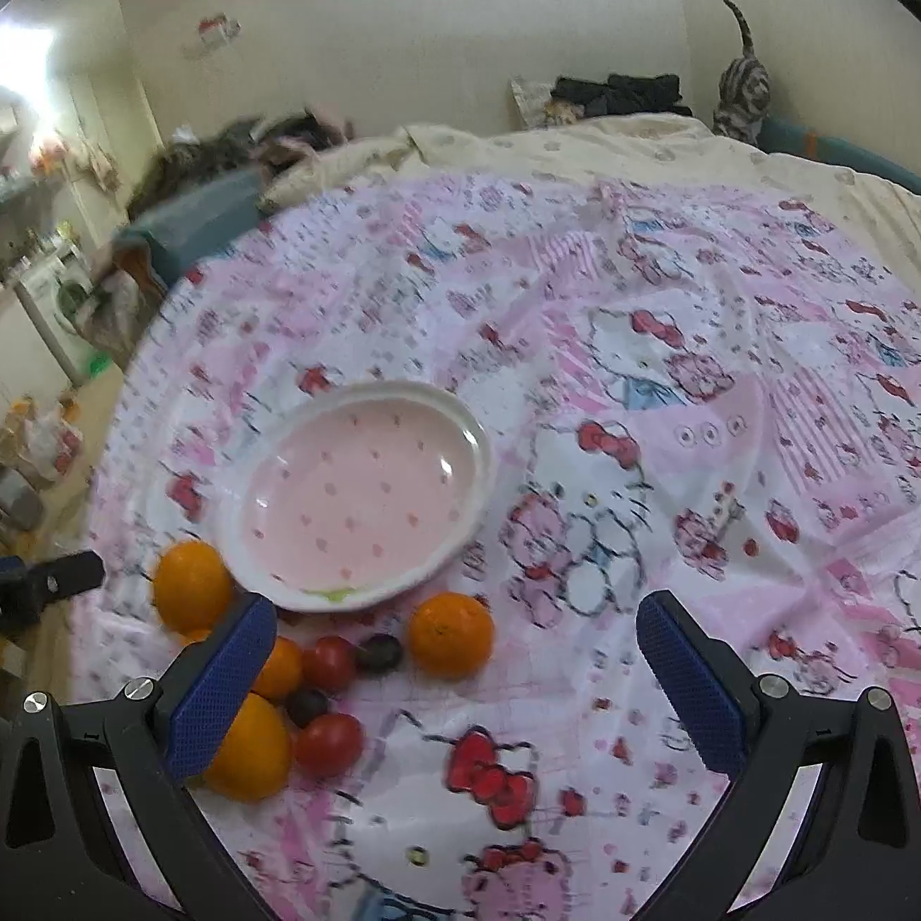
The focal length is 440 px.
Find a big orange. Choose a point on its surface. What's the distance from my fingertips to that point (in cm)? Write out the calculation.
Where the fingertips would meet: at (461, 592), depth ~ 12.9 cm
Big orange: at (448, 628), depth ~ 19.8 cm
Forward = object depth - fingertip depth = 19.8 - 12.9 = 6.9 cm
Right of the fingertips ~ -0.6 cm
Down from the fingertips ~ 3.7 cm
Straight-line distance = sqrt(forward**2 + right**2 + down**2) = sqrt(6.9**2 + (-0.6)**2 + 3.7**2) = 7.9 cm
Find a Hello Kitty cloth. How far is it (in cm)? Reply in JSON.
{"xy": [716, 404], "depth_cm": 28.2}
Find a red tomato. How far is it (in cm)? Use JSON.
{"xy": [331, 743], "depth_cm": 17.6}
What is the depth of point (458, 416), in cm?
31.5
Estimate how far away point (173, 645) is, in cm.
22.8
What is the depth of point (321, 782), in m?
0.17
